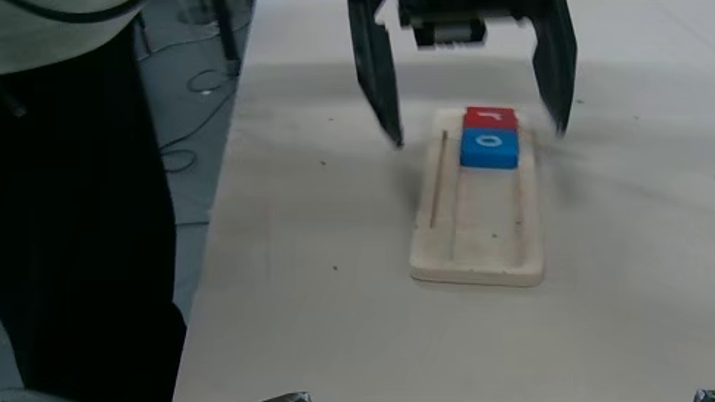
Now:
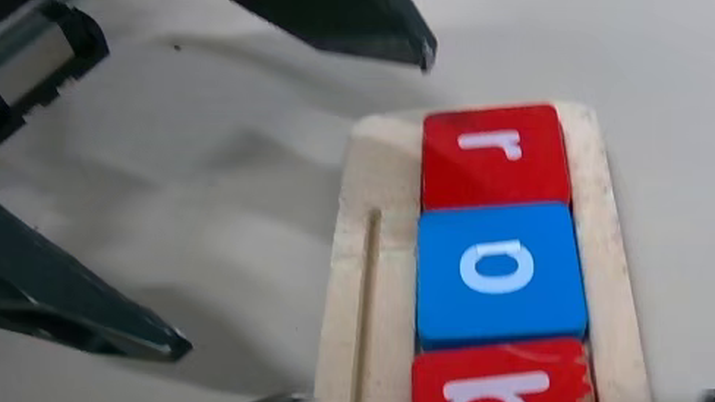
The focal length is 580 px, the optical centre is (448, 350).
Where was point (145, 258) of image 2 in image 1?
[325, 245]
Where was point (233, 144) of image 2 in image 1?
[360, 202]
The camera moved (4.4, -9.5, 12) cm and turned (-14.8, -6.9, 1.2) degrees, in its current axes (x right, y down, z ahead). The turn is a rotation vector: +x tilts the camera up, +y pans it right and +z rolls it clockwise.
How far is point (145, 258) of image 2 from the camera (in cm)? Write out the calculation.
Same point in image 1: (325, 245)
Lens distortion: small
With the camera's turn undone = (325, 245) rotated by (14.8, 6.9, -1.2) degrees = (386, 85)
Shift in x = 386 − 145 = 241 px
Pixels from centre = 386 − 448 = -62 px
Depth = (focal length × move right − pixels from centre × move ahead) / shift = (580 × 4.4 − (-62) × 12) / 241 = (2552 − (-744)) / 241 = 3296 / 241 = 13.7 cm
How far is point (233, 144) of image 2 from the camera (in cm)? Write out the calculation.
Same point in image 1: (360, 202)
Lens distortion: small
With the camera's turn undone = (360, 202) rotated by (14.8, 6.9, -1.2) degrees = (420, 31)
Shift in x = 420 − 233 = 187 px
Pixels from centre = 420 − 448 = -28 px
Depth = (focal length × move right − pixels from centre × move ahead) / shift = (580 × 4.4 − (-28) × 12) / 187 = (2552 − (-336)) / 187 = 2888 / 187 = 15.4 cm
